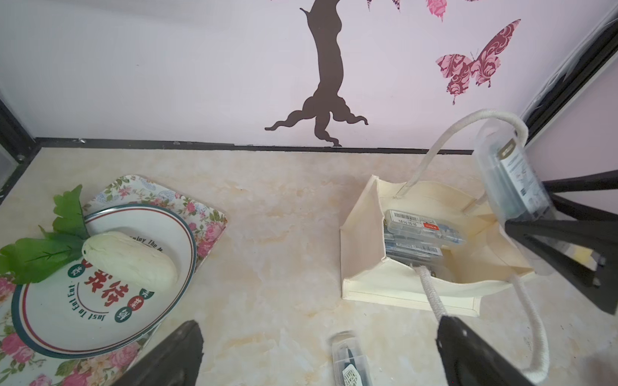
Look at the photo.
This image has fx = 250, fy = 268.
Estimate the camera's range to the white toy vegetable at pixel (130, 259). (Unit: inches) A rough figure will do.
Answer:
about 13in
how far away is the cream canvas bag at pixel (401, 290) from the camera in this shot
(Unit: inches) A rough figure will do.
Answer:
about 14in
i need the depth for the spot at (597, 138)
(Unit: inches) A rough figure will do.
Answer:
about 23in
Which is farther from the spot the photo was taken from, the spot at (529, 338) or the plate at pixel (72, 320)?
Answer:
the spot at (529, 338)
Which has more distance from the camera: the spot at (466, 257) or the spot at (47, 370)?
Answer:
the spot at (466, 257)
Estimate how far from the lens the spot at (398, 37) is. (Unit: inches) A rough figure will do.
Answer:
about 19in
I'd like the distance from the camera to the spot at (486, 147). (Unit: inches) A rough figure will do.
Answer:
about 8in
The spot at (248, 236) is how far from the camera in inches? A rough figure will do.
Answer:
about 17in
